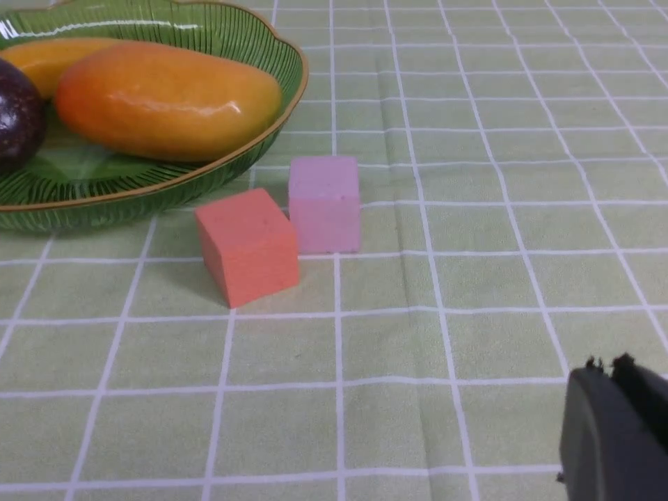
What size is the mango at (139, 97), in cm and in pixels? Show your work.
Actual span ≈ 11.9 cm
Endpoints: (59, 82), (270, 124)
Apparent span = √((270 - 59)² + (124 - 82)²) = 215 px
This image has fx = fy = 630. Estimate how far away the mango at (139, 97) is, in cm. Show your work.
Distance from the camera = focal length · actual span / apparent span = 630 · 11.9 / 215 = 34.9 cm
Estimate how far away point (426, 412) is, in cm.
25.2
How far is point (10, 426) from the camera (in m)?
0.246
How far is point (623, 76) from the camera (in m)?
0.463
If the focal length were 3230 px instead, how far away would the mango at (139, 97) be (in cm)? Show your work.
Distance from the camera = focal length · actual span / apparent span = 3230 · 11.9 / 215 = 178.8 cm
